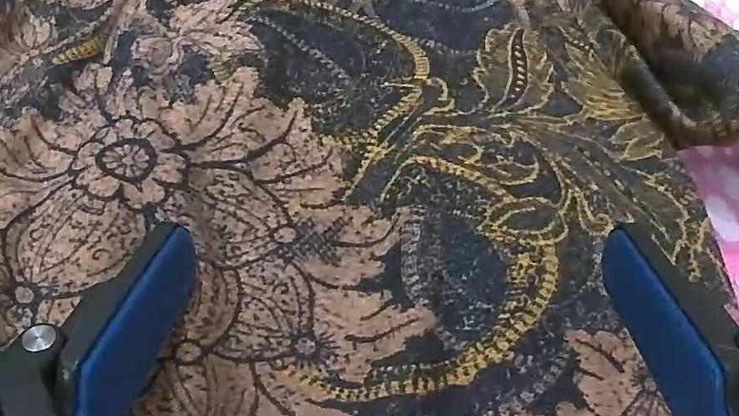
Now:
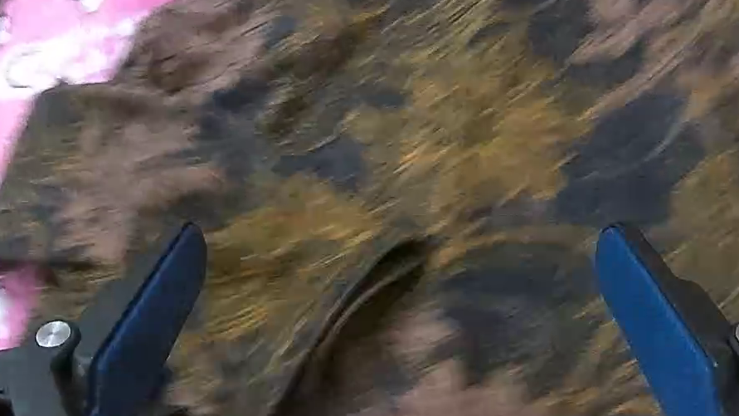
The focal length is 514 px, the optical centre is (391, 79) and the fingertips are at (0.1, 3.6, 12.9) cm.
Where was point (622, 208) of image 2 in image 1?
[438, 27]
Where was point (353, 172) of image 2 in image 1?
out of view
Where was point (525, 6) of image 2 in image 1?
out of view
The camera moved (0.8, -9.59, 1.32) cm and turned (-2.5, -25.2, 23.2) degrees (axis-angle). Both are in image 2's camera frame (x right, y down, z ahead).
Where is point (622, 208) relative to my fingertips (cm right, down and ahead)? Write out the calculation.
Match in image 1: (438, 27)
Lens distortion: large, but it mostly cancels out here
Corrected for the turn = (438, 27) rotated by (2.5, 25.2, -23.2) degrees = (651, -71)
Parallax in y = -71 − 208 = -279 px
Pixels from centre = -71 − 79 = -150 px
Depth = (focal length × move down − pixels from centre × move ahead) ÷ parallax = (514 × (-9.59) − (-150) × 1.32) ÷ (-279) = (-4929.26 − (-198)) ÷ (-279) = -4731.26 ÷ (-279) = 17.0 cm
Right of the camera ≈ 8.5 cm
Down from the camera ≈ 4.7 cm
From the fingertips = (right, down, depth) − fingertips = (8.5, 4.7, 17.0) − (0.1, 3.6, 12.9) = (8.4, 1.1, 4.1) cm
Between the fingers? no
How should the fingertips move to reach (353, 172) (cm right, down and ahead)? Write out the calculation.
Match in image 1: out of view, so can't triangulate
Depth ≈ 20.6 cm
Right of the camera = (x − centre x) × depth ÷ focal length = (353 − 391) × 20.6 ÷ 514 = -1.5 cm
Down from the camera = (y − centre y) × depth ÷ focal length = (172 − 79) × 20.6 ÷ 514 = 3.7 cm
From the fingertips = (right, down, depth) − fingertips = (-1.5, 3.7, 20.6) − (0.1, 3.6, 12.9) = (-1.6, 0.1, 7.7) cm
Between the fingers? no
